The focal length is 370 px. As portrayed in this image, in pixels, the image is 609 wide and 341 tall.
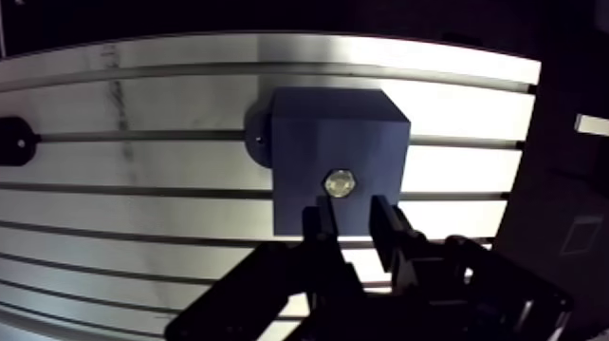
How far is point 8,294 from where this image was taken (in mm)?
350

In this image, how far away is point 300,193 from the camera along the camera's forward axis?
20.5cm

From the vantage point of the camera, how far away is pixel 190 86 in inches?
9.62

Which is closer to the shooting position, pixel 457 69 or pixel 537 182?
pixel 457 69

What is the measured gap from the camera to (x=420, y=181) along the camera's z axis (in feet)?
0.94

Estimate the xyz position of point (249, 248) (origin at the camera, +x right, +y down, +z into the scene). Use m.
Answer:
(-0.048, 0.068, 0.312)

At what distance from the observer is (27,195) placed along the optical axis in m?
0.28

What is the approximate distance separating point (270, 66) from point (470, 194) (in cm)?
20.4

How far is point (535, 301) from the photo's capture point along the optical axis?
0.314 ft

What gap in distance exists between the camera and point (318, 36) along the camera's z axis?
232 millimetres

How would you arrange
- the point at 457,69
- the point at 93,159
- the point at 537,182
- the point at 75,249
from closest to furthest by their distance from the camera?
the point at 457,69 < the point at 93,159 < the point at 75,249 < the point at 537,182

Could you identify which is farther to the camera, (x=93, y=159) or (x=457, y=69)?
(x=93, y=159)

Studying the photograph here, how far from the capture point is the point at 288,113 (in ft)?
0.63

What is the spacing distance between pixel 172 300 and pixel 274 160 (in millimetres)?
236

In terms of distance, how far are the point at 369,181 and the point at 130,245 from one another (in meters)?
0.23

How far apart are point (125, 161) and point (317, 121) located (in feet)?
0.56

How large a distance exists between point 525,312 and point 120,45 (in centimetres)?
27.7

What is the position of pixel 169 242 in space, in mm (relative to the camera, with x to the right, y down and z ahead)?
(-122, 65, 309)

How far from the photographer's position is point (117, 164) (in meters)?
0.27

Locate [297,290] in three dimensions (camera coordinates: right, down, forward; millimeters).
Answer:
(-2, 45, 133)

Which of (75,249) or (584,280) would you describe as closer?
(75,249)

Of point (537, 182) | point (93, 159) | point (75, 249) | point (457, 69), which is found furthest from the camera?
point (537, 182)

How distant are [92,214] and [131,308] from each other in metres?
0.13
